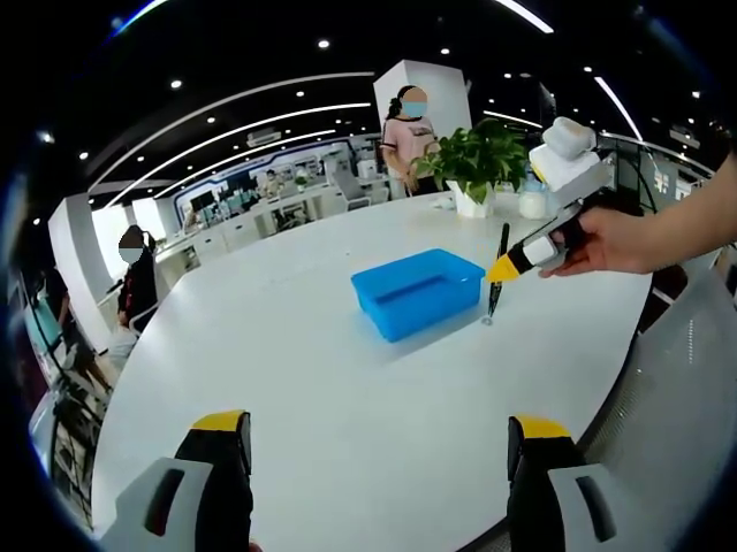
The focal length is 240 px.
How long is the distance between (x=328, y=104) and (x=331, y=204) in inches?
104.22

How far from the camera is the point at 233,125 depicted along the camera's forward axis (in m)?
2.88

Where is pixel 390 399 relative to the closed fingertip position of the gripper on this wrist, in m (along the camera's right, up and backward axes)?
(0.006, -0.048, -0.122)

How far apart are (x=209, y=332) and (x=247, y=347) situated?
14.3cm

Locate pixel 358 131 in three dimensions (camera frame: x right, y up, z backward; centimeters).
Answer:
(-49.7, 361.8, -439.1)

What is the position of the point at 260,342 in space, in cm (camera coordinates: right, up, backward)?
(-19.4, -7.2, -35.3)

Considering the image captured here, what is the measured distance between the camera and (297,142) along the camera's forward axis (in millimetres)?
4177

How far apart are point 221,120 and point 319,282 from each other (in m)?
4.41

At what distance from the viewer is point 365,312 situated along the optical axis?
37.6 cm

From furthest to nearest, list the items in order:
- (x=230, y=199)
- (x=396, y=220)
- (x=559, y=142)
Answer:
(x=230, y=199) → (x=396, y=220) → (x=559, y=142)

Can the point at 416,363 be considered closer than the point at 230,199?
Yes

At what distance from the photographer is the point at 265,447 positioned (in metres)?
0.20

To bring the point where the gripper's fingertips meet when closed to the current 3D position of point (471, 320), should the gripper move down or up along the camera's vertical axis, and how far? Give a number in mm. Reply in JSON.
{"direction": "up", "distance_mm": 26}

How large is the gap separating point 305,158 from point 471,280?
17.627 ft

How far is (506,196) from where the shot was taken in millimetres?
1034

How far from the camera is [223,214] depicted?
4.02 m

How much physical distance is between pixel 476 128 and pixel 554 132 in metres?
0.59

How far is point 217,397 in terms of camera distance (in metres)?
0.26

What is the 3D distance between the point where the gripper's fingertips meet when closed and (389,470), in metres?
0.11

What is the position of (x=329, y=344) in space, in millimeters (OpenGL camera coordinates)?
(-72, -66, -328)

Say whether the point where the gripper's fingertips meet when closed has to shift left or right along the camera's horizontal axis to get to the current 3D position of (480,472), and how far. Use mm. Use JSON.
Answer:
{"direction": "right", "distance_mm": 79}

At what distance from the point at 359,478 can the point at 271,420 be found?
0.12m

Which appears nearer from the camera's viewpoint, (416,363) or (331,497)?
(331,497)

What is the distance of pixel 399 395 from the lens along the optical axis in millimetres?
241

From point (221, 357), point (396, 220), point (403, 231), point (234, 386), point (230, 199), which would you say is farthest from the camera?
point (230, 199)

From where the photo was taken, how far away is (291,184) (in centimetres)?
417.6

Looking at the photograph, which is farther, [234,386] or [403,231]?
[403,231]
